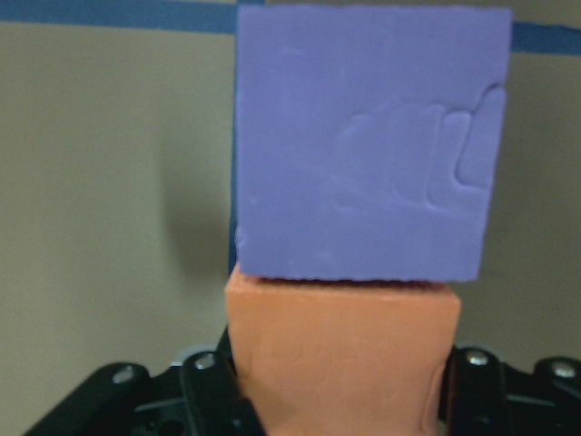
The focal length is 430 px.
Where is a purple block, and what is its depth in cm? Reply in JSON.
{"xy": [369, 108], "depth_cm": 9.3}
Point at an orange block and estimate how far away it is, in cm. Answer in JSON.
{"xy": [338, 358], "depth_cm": 10.6}
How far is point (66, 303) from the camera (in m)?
0.17
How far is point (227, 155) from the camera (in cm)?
16.0
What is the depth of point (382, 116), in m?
0.09
